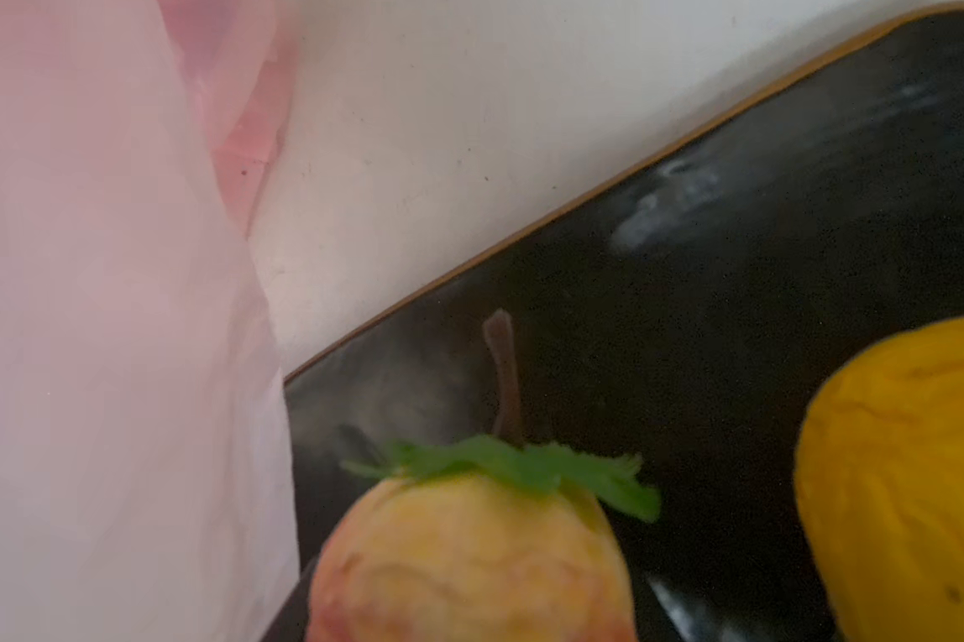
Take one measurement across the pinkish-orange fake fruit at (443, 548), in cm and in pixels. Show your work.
Real size ≈ 4.0 cm
Edge pixels: (328, 539), (625, 564)
Size in pixels = √((625 − 328)² + (564 − 539)²) = 298 px
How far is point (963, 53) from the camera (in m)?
0.112
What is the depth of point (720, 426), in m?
0.124
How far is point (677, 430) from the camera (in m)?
0.127
